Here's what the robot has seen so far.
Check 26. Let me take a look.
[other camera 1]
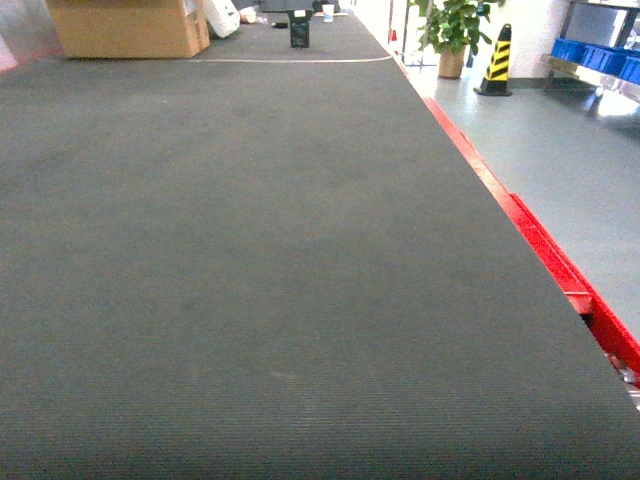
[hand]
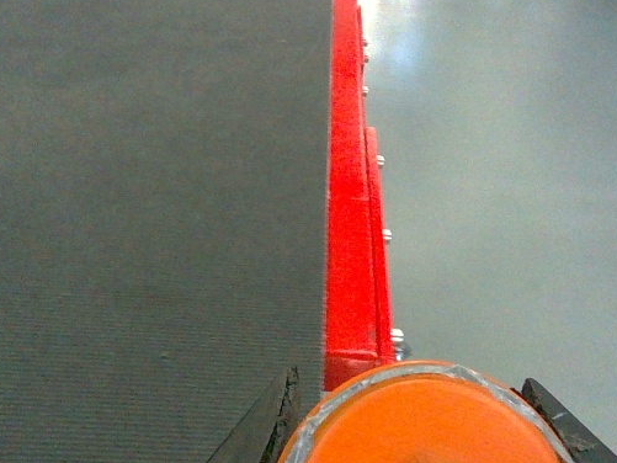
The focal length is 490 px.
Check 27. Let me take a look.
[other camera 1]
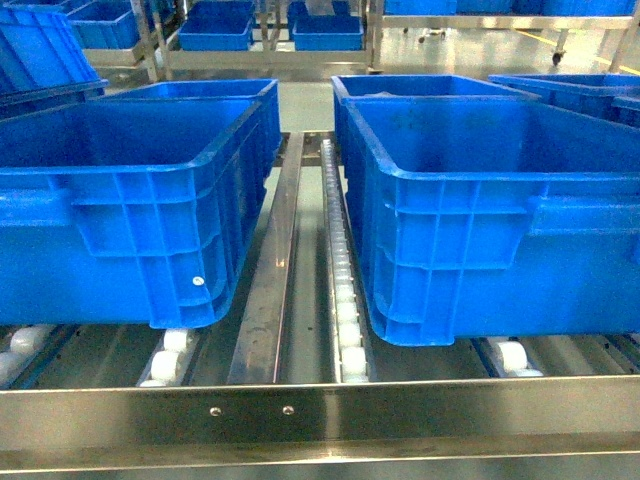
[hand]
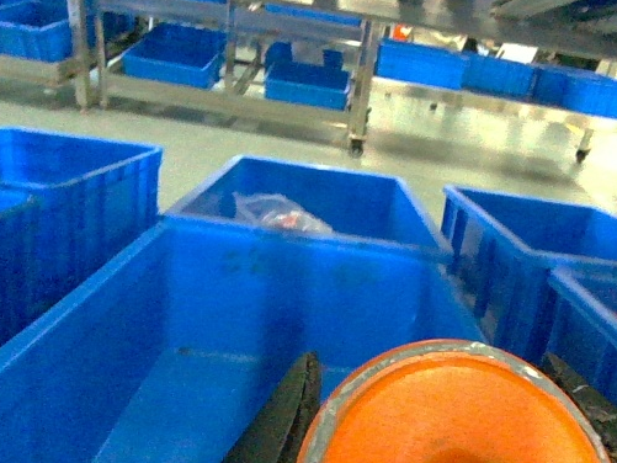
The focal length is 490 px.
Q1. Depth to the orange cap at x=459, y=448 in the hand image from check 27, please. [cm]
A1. 6.3

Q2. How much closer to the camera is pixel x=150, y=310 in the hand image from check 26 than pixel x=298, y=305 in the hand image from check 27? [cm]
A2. 30.0

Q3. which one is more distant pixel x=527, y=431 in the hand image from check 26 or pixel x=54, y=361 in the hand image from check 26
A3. pixel x=54, y=361 in the hand image from check 26

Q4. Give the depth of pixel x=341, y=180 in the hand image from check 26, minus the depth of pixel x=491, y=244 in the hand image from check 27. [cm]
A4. -35.2

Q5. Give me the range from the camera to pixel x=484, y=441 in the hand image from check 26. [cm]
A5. 6.4

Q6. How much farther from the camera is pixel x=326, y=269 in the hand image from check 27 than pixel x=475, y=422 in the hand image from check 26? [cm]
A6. 50.3

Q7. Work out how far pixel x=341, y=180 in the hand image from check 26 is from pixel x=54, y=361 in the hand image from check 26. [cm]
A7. 22.0

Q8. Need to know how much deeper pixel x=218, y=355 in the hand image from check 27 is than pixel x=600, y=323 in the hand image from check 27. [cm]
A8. 15.4

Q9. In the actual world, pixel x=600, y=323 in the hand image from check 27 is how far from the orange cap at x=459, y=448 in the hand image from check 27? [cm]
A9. 46.9

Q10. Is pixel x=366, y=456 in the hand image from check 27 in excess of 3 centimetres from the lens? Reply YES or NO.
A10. YES

